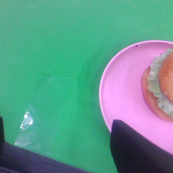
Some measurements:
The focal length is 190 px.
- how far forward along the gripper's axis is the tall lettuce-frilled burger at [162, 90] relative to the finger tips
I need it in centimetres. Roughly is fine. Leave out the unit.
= 13
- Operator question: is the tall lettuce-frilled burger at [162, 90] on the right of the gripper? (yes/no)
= Yes
